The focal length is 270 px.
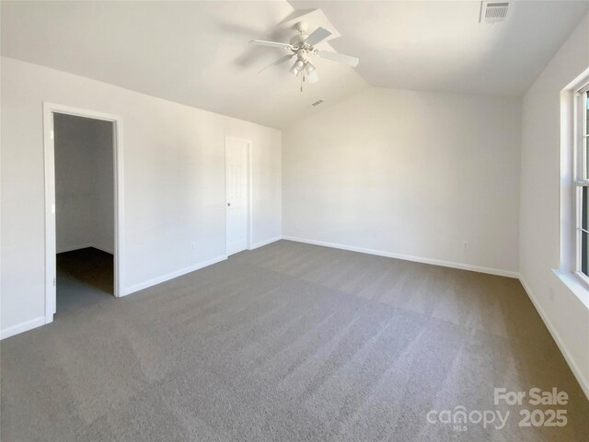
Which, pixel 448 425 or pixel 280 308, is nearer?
pixel 448 425

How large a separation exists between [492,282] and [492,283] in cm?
4

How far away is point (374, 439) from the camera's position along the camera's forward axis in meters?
1.56

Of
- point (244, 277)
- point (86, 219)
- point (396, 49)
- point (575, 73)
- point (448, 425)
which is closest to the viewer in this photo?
point (448, 425)

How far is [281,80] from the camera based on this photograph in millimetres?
4000

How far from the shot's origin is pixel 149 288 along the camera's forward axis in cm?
371

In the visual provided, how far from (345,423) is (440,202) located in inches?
159

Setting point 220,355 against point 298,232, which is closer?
point 220,355

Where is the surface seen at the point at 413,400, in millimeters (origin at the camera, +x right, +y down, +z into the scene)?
(810, 1219, 1847)

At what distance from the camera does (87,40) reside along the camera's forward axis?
2443 mm

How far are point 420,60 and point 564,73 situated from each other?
140 centimetres

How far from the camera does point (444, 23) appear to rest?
237cm

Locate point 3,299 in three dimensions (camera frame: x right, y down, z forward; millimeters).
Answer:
(-2714, 729, 2533)

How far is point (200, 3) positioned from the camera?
2328mm

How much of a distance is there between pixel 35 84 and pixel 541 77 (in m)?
5.17

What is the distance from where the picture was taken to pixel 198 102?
4.04 m

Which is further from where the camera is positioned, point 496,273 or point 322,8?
point 496,273

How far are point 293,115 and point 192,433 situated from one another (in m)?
5.31

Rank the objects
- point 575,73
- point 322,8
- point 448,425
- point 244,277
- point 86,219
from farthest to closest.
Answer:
point 86,219, point 244,277, point 322,8, point 575,73, point 448,425

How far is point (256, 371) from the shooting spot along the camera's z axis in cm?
212

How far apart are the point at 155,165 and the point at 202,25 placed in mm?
1895

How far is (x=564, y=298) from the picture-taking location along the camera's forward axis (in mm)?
2295

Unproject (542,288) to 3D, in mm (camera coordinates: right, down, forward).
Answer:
(2691, 729, 2949)
